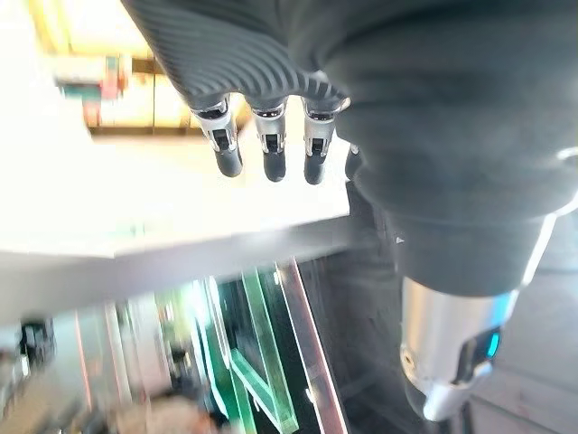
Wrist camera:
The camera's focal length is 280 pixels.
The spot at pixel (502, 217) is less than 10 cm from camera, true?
yes
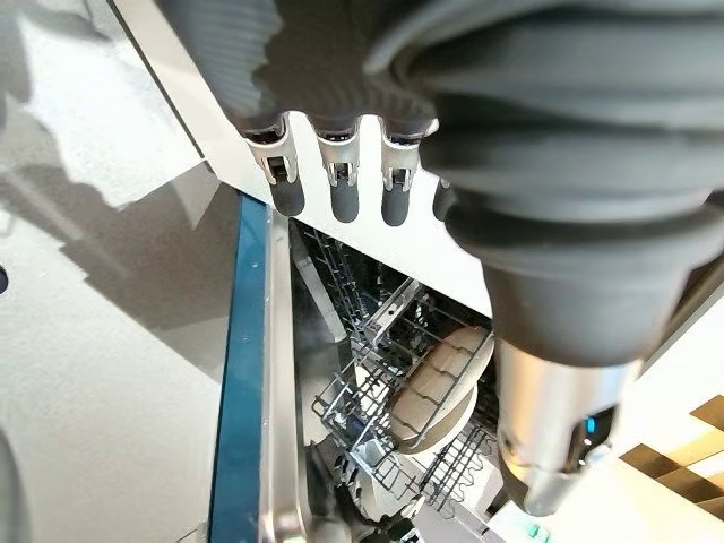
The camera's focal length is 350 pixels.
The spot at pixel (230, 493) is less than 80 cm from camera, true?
yes
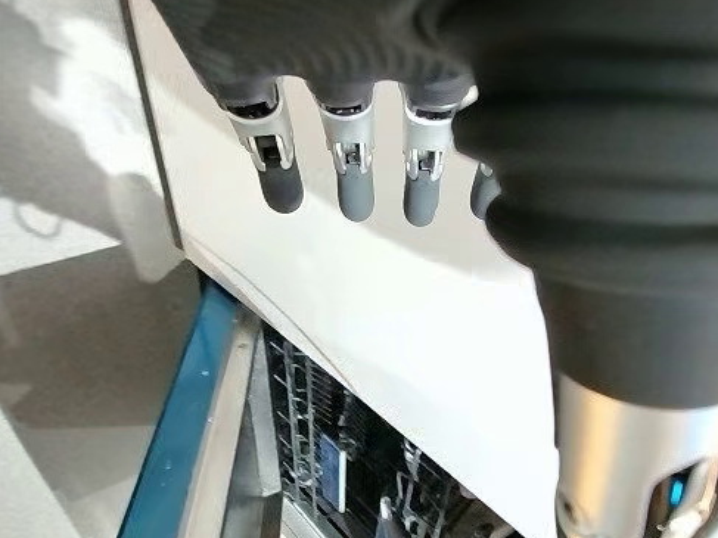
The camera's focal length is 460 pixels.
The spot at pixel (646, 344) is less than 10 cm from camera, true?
yes
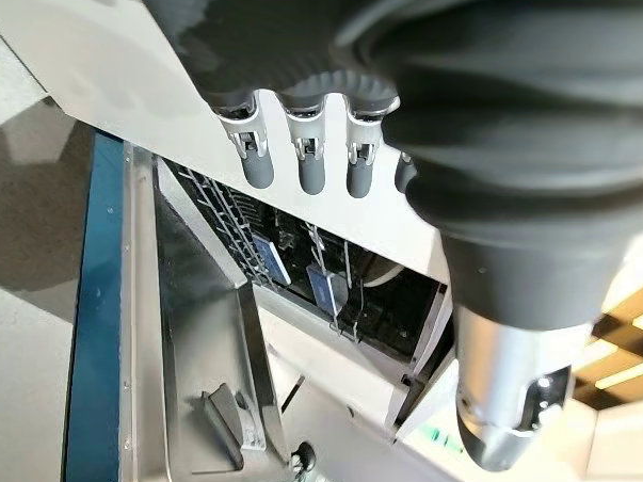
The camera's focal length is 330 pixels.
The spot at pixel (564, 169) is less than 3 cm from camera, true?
no
